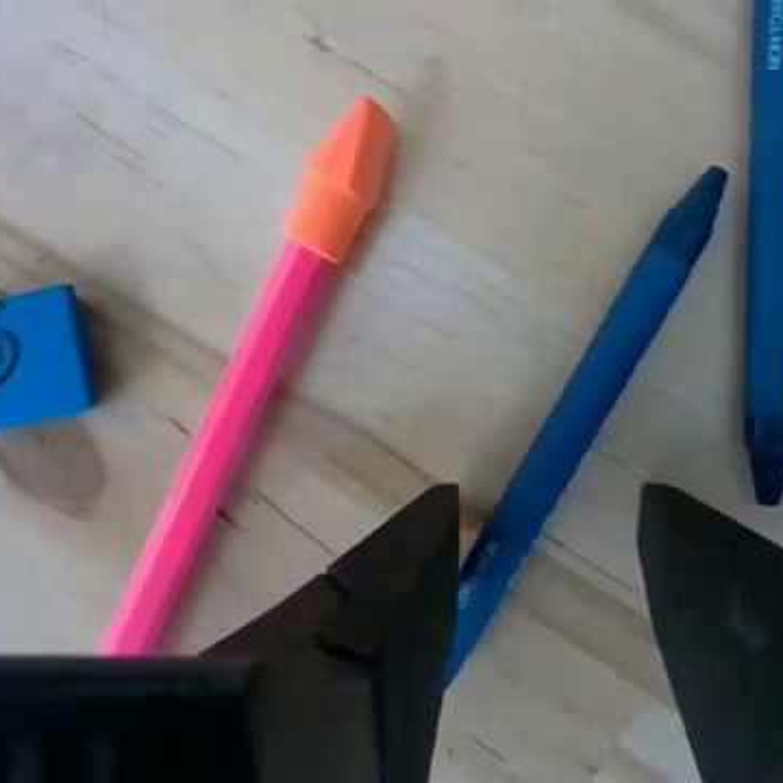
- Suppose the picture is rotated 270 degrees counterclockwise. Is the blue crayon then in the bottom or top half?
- bottom
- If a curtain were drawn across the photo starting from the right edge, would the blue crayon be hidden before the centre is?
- yes
